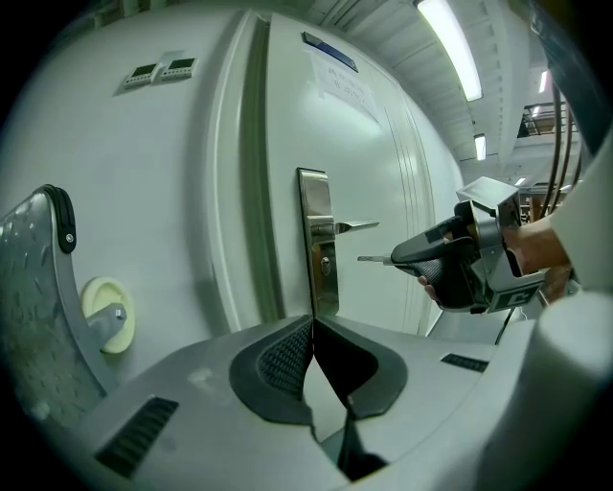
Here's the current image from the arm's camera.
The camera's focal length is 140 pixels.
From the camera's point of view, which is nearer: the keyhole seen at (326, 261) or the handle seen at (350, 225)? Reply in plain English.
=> Between the keyhole seen at (326, 261) and the handle seen at (350, 225), the lens is nearest to the handle.
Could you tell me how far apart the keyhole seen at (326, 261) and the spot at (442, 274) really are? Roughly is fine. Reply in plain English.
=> The distance of the keyhole seen at (326, 261) from the spot at (442, 274) is about 21 centimetres.
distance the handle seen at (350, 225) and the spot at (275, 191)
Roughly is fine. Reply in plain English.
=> The distance separating the handle seen at (350, 225) and the spot at (275, 191) is roughly 15 centimetres.
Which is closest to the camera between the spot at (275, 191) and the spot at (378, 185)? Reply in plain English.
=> Depth-wise, of the spot at (275, 191) and the spot at (378, 185), the nearer is the spot at (275, 191).
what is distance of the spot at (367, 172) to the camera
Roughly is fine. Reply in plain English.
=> The spot at (367, 172) has a depth from the camera of 39 centimetres.
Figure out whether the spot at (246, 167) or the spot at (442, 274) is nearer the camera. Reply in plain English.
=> Measured from the camera, the closer of the spot at (442, 274) and the spot at (246, 167) is the spot at (442, 274).
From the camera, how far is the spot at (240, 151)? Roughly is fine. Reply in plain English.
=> The z-distance from the camera to the spot at (240, 151) is 23 centimetres.
